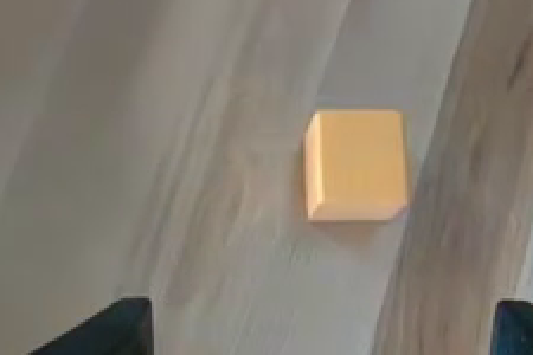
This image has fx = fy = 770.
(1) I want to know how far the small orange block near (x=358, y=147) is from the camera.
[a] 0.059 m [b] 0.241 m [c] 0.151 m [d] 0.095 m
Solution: b
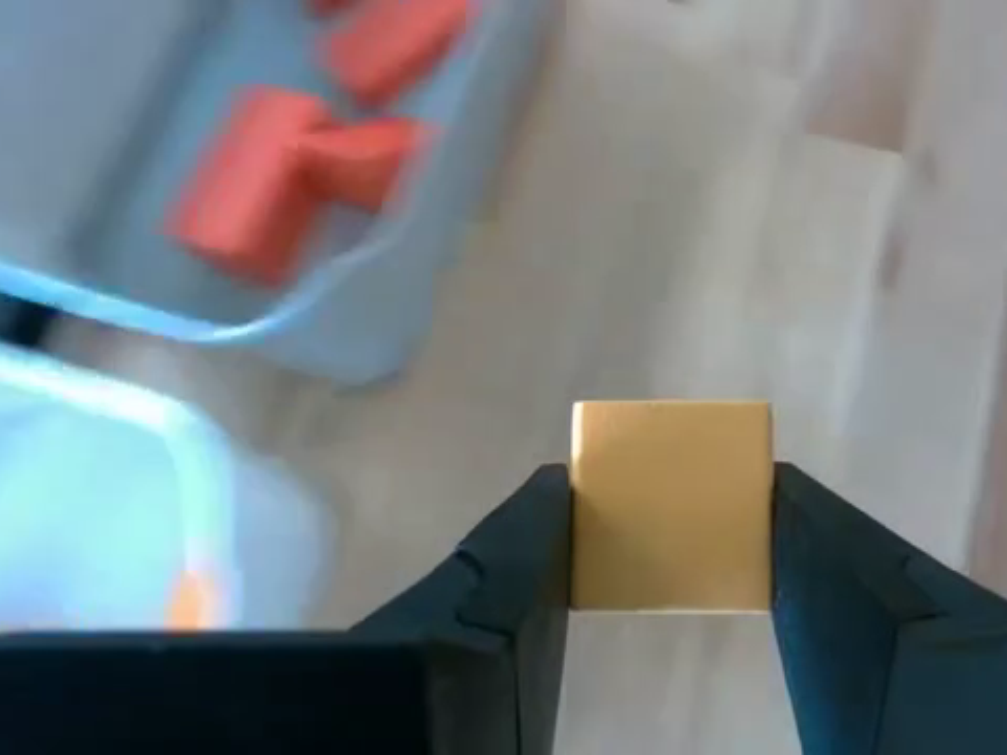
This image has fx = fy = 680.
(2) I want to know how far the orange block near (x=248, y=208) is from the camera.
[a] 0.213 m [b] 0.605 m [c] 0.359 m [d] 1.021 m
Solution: a
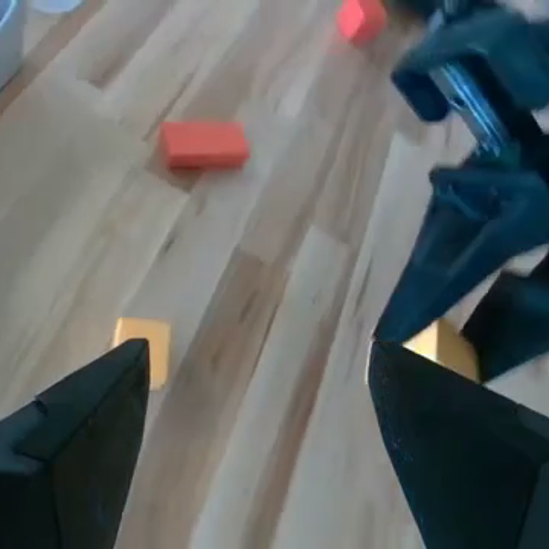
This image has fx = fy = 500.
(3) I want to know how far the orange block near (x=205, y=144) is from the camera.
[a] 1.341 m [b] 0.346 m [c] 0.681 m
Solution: b
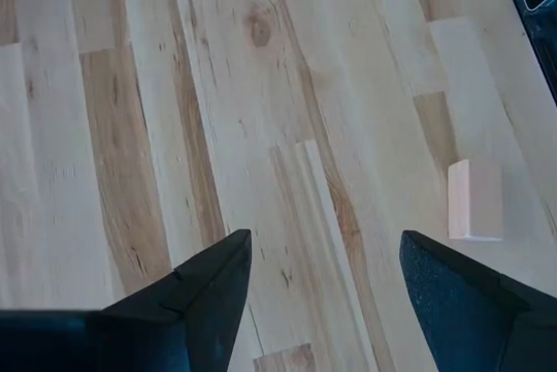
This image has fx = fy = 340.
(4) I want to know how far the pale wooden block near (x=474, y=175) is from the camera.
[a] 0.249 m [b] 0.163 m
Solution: a
